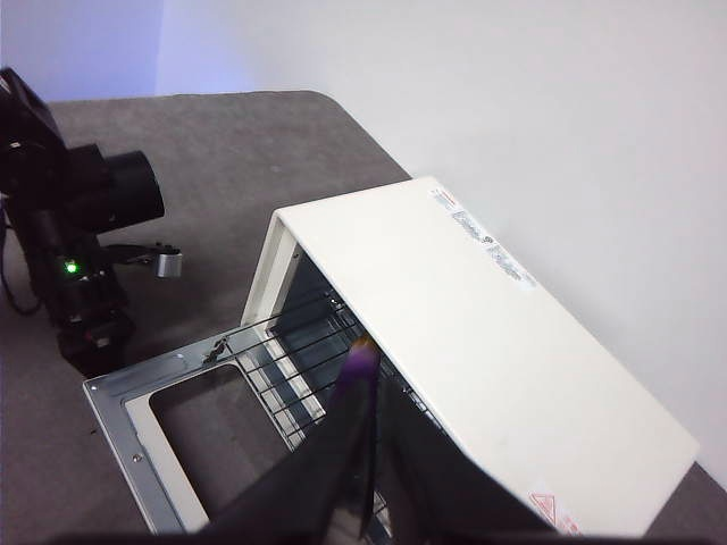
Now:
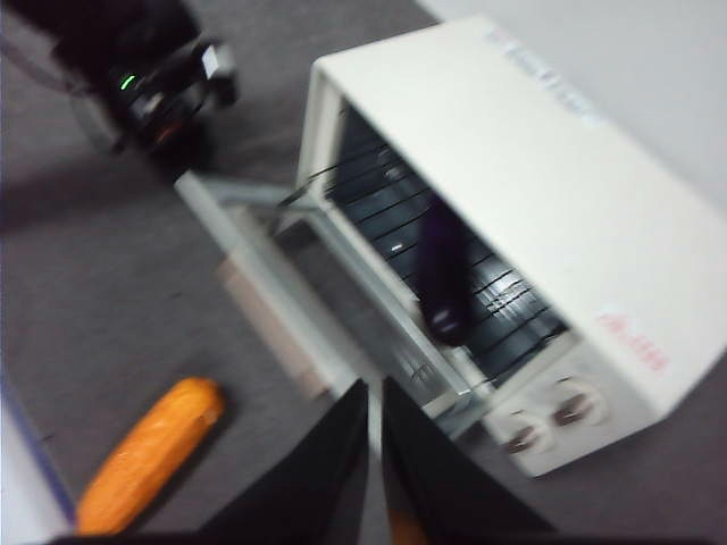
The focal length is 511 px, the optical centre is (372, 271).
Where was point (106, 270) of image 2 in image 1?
[19, 394]
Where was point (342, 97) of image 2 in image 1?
[297, 243]
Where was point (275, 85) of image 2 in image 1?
[231, 209]
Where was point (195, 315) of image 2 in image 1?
[111, 451]
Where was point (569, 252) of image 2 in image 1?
[504, 421]
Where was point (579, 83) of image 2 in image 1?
[515, 235]
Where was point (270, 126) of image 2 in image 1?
[221, 249]
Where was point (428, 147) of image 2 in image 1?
[375, 302]
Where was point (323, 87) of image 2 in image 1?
[279, 233]
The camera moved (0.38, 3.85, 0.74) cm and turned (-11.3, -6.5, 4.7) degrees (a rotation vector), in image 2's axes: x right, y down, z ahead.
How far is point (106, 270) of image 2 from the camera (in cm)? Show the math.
Same point in image 1: (19, 394)
Lens distortion: small
With the camera's turn undone = (19, 394) rotated by (11.3, 6.5, -4.7) degrees = (114, 310)
Shift in y = 310 - 270 = 40 px
Pixels from centre = 310 - 271 = 39 px
Depth = (focal length × move down - pixels from centre × move ahead) / shift = (511 × 3.85 - 39 × 0.74) / 40 = (1967.35 - 28.86) / 40 = 1938.49 / 40 = 48.5 cm
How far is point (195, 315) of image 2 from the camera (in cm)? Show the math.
Same point in image 1: (111, 451)
Lens distortion: small
With the camera's turn undone = (111, 451) rotated by (11.3, 6.5, -4.7) degrees = (201, 354)
Shift in y = 354 - 315 = 39 px
Pixels from centre = 354 - 271 = 83 px
Depth = (focal length × move down - pixels from centre × move ahead) / shift = (511 × 3.85 - 83 × 0.74) / 39 = (1967.35 - 61.42) / 39 = 1905.93 / 39 = 48.9 cm
